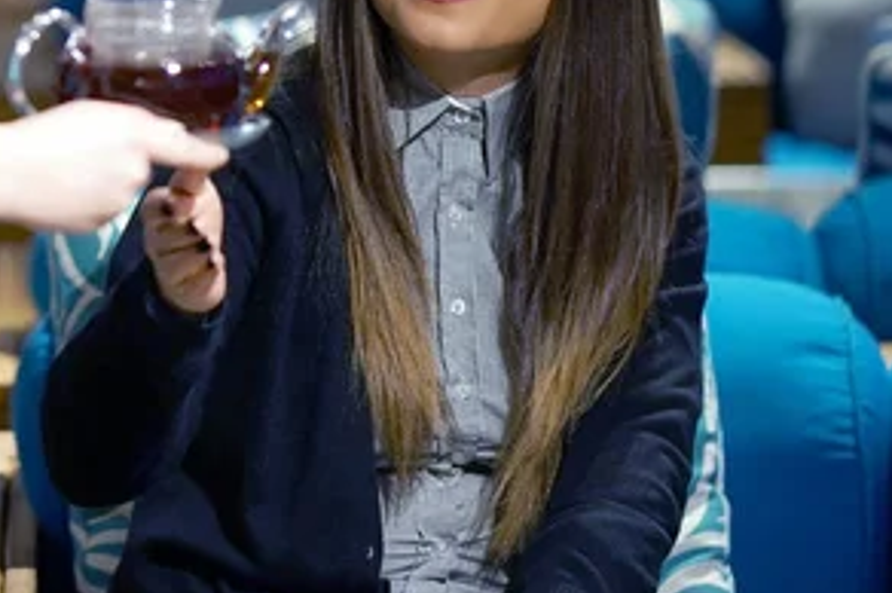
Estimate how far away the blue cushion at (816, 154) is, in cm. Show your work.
Edge pixels: (764, 147), (857, 160)
Physical size ≈ 15.3 cm
Apparent size = sqrt((857 - 764)^2 + (160 - 147)^2) = 94 px
Focal length ≈ 2880 px
Distance from the camera = focal length * physical size / apparent size = 2880 * 15.3 / 94 = 468.8 cm
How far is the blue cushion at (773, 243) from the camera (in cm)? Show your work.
Edge pixels: (708, 235), (818, 251)
Physical size ≈ 11.3 cm
Apparent size = sqrt((818 - 708)^2 + (251 - 235)^2) = 111 px
Distance from the camera = focal length * physical size / apparent size = 2880 * 11.3 / 111 = 293.2 cm
